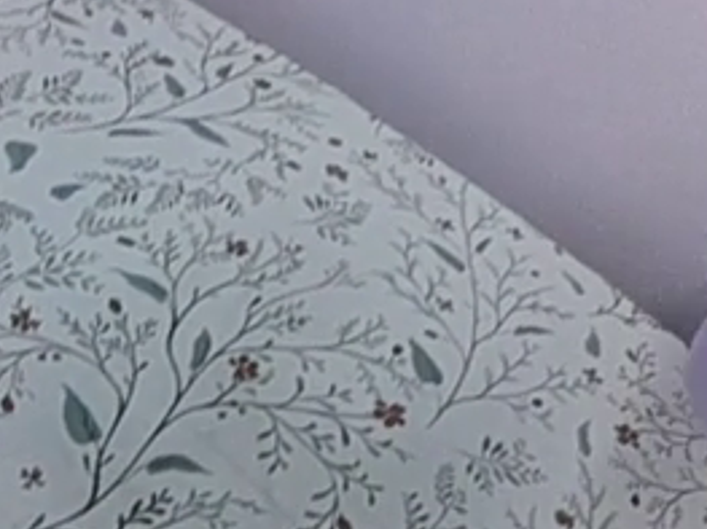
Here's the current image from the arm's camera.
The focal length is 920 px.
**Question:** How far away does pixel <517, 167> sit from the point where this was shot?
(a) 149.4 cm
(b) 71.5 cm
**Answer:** b

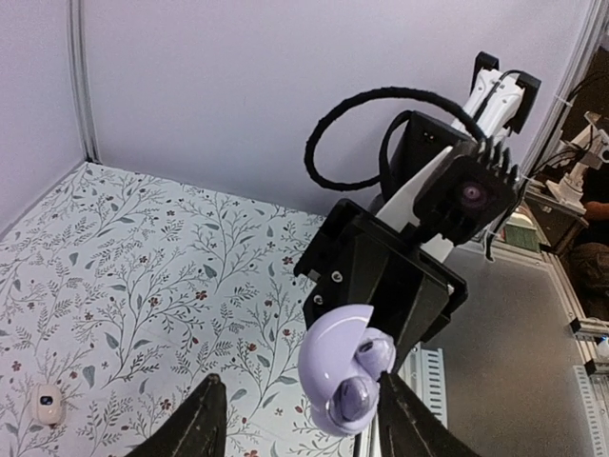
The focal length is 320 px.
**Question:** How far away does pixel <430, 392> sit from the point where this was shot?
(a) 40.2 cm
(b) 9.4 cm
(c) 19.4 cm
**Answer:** a

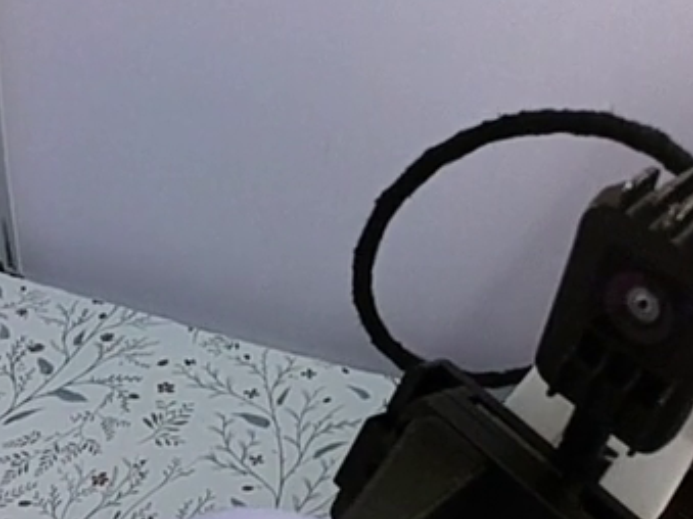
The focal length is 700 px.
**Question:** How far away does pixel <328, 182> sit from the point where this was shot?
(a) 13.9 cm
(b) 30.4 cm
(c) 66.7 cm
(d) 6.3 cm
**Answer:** c

